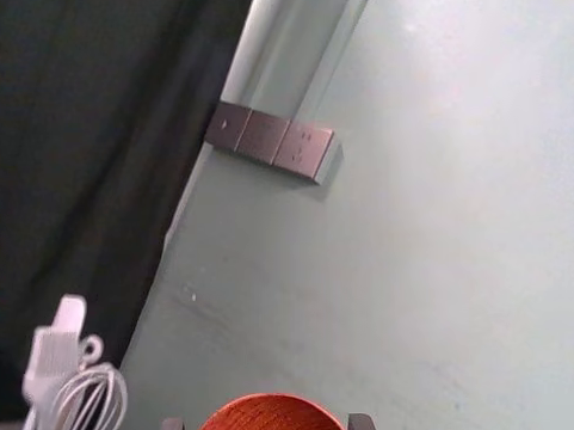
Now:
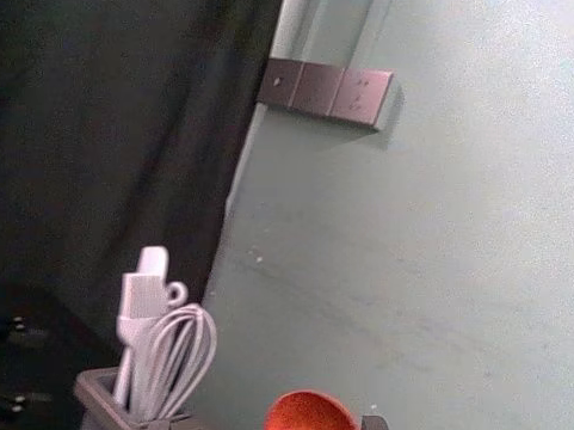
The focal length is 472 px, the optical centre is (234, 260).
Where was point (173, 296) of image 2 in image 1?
[88, 351]
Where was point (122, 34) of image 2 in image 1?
[71, 60]
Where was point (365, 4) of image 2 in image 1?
[314, 62]
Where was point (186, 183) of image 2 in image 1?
[126, 214]
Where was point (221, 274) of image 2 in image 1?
[154, 308]
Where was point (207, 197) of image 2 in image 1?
[145, 230]
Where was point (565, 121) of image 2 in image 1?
[484, 195]
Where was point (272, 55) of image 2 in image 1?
[222, 99]
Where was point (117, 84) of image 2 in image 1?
[61, 109]
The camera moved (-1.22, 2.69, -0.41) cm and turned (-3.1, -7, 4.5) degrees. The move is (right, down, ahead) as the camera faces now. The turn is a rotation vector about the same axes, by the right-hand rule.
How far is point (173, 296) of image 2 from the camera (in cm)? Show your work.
Same point in image 1: (88, 351)
Lens distortion: small
Corrected for the turn = (88, 351) rotated by (3.1, 7, -4.5) degrees = (156, 331)
Shift in y = 331 - 296 = 35 px
Pixels from centre = 331 - 260 = 71 px
Depth = (focal length · move down - pixels from centre · move ahead) / shift = (472 · 2.69 - 71 · (-0.41)) / 35 = (1269.68 - (-29.11)) / 35 = 1298.79 / 35 = 37.1 cm
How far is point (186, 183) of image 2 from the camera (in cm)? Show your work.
Same point in image 1: (126, 214)
Lens distortion: small
Corrected for the turn = (126, 214) rotated by (3.1, 7, -4.5) degrees = (181, 196)
Shift in y = 196 - 183 = 13 px
Pixels from centre = 196 - 260 = -64 px
Depth = (focal length · move down - pixels from centre · move ahead) / shift = (472 · 2.69 - (-64) · (-0.41)) / 13 = (1269.68 - 26.24) / 13 = 1243.44 / 13 = 95.6 cm
